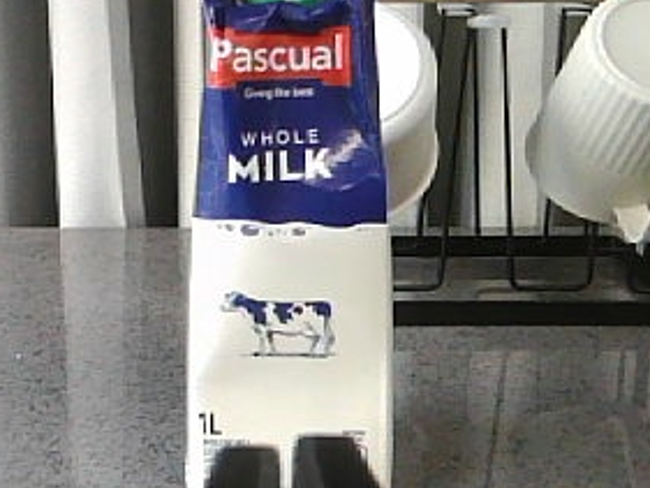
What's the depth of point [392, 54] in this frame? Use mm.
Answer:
539mm.
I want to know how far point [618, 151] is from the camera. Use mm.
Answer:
It's 554mm away.
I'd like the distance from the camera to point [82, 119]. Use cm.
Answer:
76.2cm.
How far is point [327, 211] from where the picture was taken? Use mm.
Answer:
I'd estimate 374mm.
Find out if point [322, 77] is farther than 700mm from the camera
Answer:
No.
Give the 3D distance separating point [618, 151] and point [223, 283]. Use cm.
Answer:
25.8cm or so.
